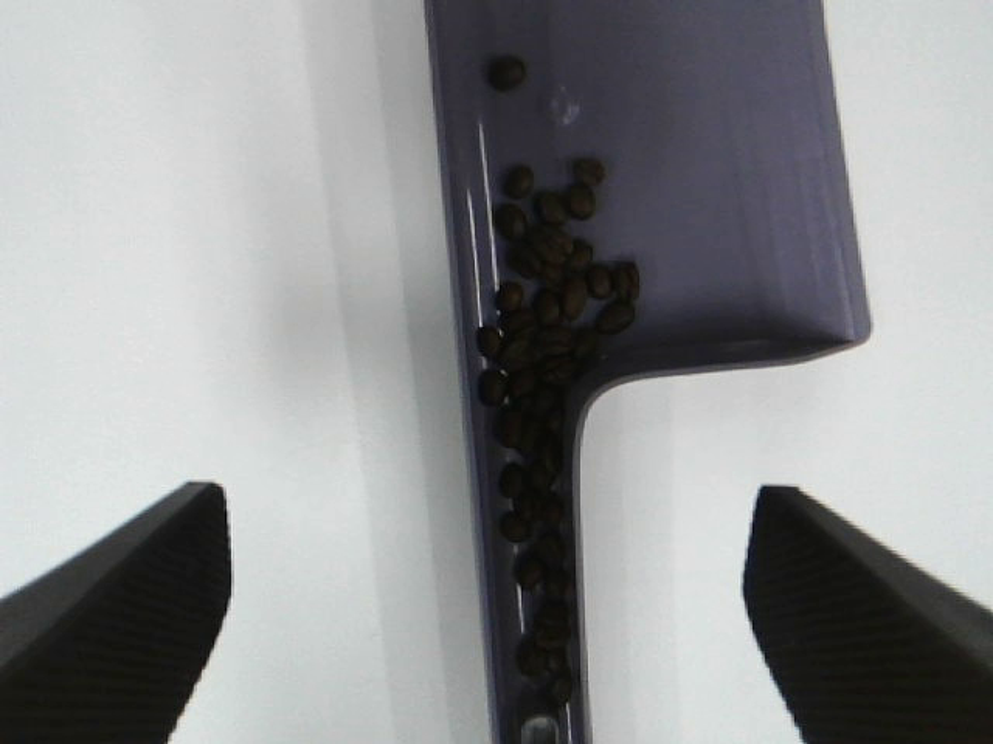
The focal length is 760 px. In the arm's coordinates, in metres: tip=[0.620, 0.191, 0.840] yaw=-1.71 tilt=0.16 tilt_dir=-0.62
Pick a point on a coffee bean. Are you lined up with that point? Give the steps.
Coffee bean: pixel (543, 332)
Where the gripper would land: (457, 348)
Gap right in the image ≈ 0.027 m
Gap up in the image ≈ 0.006 m
Image right, in the arm's axes = (cos(yaw), sin(yaw)) = (cos(-1.71), sin(-1.71)) = (-0.139, -0.990)
Image up, in the arm's axes = (-sin(yaw), cos(yaw)) = (0.990, -0.139)
Move = gap right · image right + gap up · image up = 0.027 · (-0.139, -0.990) + 0.006 · (0.990, -0.139) = (0.002, -0.028) m
New position = tip + move = (0.620, 0.191) + (0.002, -0.028) = (0.622, 0.163) m
Length of the move = √(0.002² + (-0.028)²) = 0.028 m
Lined up (within 0.02 m)? 0.028 ≥ 0.02, so no
